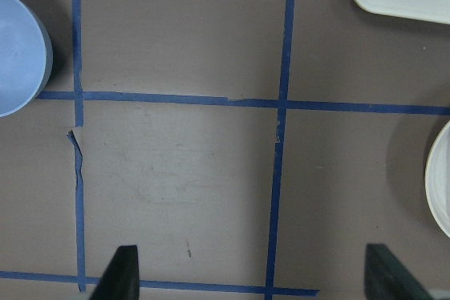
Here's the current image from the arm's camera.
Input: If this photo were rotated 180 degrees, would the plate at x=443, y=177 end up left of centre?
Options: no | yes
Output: yes
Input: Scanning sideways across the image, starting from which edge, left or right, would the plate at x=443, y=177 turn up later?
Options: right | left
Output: left
